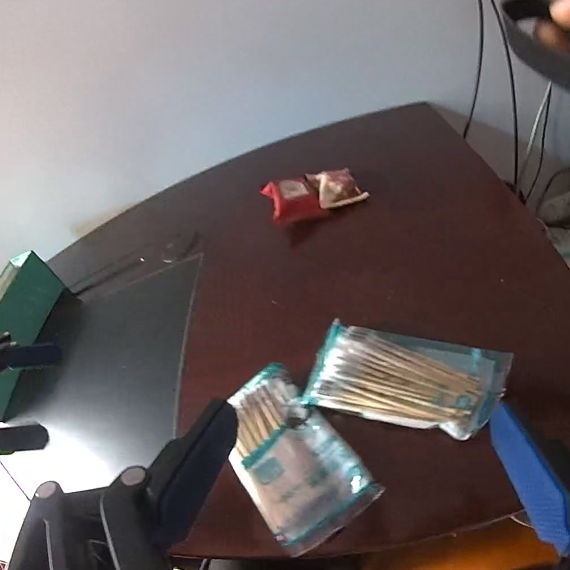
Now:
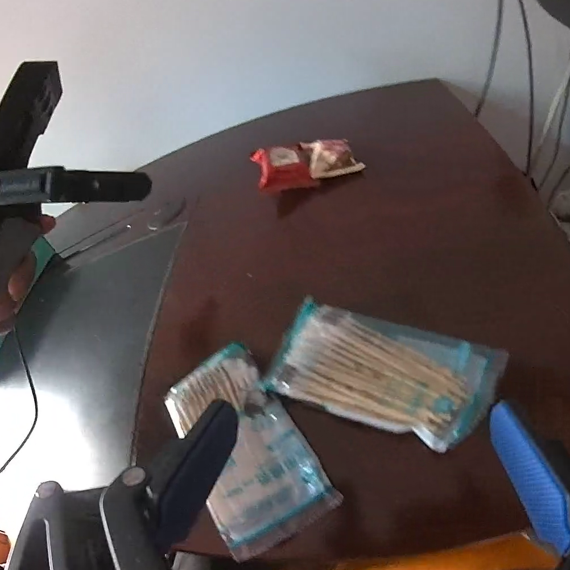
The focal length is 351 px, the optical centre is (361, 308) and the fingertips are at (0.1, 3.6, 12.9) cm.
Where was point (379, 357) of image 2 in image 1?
[403, 366]
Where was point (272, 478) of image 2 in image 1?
[319, 480]
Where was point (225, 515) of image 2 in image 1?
[280, 518]
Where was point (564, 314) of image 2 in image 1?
[558, 320]
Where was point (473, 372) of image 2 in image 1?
[484, 374]
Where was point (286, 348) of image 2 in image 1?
[321, 366]
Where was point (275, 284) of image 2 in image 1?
[298, 308]
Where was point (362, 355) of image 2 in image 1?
[388, 366]
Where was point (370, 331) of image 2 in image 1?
[392, 345]
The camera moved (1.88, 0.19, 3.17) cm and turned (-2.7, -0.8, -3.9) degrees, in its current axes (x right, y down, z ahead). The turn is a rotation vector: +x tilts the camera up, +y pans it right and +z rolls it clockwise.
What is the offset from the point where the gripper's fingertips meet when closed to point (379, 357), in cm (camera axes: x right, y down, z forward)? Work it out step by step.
Same point in image 1: (403, 366)
Lens distortion: small
With the camera's turn undone = (403, 366) rotated by (2.7, 0.8, 3.9) degrees = (404, 352)
Disparity in x = 404 - 379 = 25 px
Pixels from centre = 404 - 361 = 43 px
Depth = (focal length * move right - pixels from centre * move ahead) / disparity = (351 * 1.88 - 43 * 3.17) / 25 = (659.88 - 136.31) / 25 = 523.57 / 25 = 20.9 cm
Right of the camera = (x - centre x) * depth / focal length = (379 - 361) * 20.9 / 351 = 1.1 cm
Down from the camera = (y - centre y) * depth / focal length = (357 - 308) * 20.9 / 351 = 2.9 cm
From the fingertips = (right, down, depth) - fingertips = (1.1, 2.9, 20.9) - (0.1, 3.6, 12.9) = (1.0, -0.7, 8.0) cm
Between the fingers? no
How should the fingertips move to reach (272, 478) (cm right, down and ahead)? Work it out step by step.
Same point in image 1: (319, 480)
Lens distortion: too large to triangulate
Depth: about 17.5 cm
Right of the camera: about -5.0 cm
Down from the camera: about 9.5 cm
From the fingertips = (right, down, depth) - fingertips = (-5.0, 9.5, 17.5) - (0.1, 3.6, 12.9) = (-5.1, 5.9, 4.6) cm
Between the fingers? no
